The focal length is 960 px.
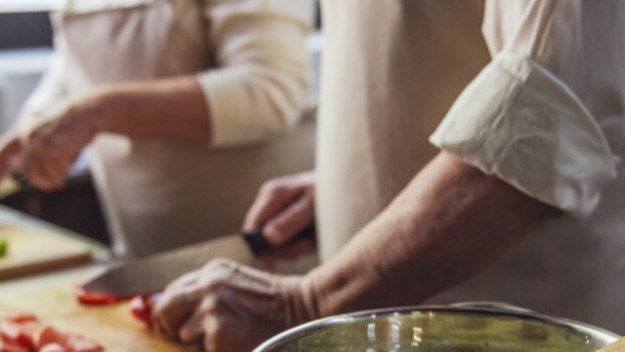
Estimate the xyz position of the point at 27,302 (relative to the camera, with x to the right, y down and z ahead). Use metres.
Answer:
(-0.44, 0.19, 1.44)

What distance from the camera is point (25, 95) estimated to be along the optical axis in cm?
287

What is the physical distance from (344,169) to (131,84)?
0.60 metres

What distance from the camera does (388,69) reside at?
3.73 ft

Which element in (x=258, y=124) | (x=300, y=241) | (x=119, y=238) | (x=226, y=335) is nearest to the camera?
(x=226, y=335)

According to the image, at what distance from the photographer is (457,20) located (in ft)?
3.61

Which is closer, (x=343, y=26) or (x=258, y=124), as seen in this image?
(x=343, y=26)

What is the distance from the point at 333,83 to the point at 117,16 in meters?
0.73

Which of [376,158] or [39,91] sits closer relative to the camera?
[376,158]

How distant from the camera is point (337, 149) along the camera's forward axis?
47.9 inches

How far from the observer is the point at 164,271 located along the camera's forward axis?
53.9 inches

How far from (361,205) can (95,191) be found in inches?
62.4

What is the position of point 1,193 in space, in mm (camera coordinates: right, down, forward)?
(-619, 35, 1890)

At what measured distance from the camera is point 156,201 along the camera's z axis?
1.86 metres

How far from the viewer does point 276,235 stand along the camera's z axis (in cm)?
140

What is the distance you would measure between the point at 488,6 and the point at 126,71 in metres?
0.97

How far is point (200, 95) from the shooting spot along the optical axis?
165cm

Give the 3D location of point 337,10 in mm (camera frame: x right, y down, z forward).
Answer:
(30, -205, 1210)

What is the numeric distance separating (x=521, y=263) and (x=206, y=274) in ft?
1.24

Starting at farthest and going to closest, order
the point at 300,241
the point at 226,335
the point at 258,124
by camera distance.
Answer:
the point at 258,124 → the point at 300,241 → the point at 226,335

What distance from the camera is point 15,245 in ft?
5.93

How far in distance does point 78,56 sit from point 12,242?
1.28 feet

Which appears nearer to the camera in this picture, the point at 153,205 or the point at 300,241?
the point at 300,241
